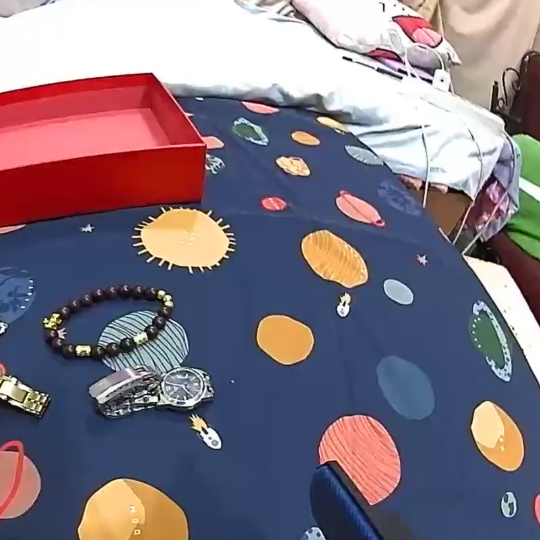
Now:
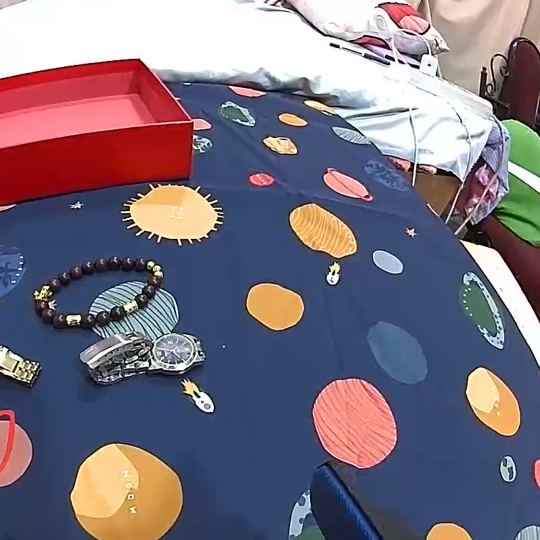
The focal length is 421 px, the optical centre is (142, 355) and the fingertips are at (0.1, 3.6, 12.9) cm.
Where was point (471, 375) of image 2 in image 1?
[477, 409]
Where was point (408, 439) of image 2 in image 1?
[412, 476]
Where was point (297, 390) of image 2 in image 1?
[304, 426]
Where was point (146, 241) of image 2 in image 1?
[157, 268]
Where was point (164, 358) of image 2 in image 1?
[173, 393]
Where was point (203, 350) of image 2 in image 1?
[212, 386]
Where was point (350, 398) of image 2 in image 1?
[356, 434]
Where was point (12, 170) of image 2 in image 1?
[22, 190]
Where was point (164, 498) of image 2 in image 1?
[170, 534]
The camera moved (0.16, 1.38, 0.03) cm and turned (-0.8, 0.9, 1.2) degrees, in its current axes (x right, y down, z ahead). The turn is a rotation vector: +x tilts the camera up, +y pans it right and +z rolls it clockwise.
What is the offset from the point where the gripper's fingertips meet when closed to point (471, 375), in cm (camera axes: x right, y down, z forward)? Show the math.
In image 1: (477, 409)
Lens distortion: too large to triangulate
Estimated depth ≈ 19.7 cm
Right of the camera ≈ 19.9 cm
Down from the camera ≈ 1.2 cm
Offset = (right, down, depth) − fingertips = (19.9, 1.2, 19.7) − (0.1, 3.6, 12.9) = (19.8, -2.4, 6.8) cm
If I closed now, would that point be between the fingertips? no
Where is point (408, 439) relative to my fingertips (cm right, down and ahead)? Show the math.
In image 1: (412, 476)
Lens distortion: too large to triangulate
Estimated depth ≈ 17.7 cm
Right of the camera ≈ 13.3 cm
Down from the camera ≈ 4.2 cm
Offset = (right, down, depth) − fingertips = (13.3, 4.2, 17.7) − (0.1, 3.6, 12.9) = (13.2, 0.6, 4.8) cm
If I closed now, would that point be between the fingertips? no
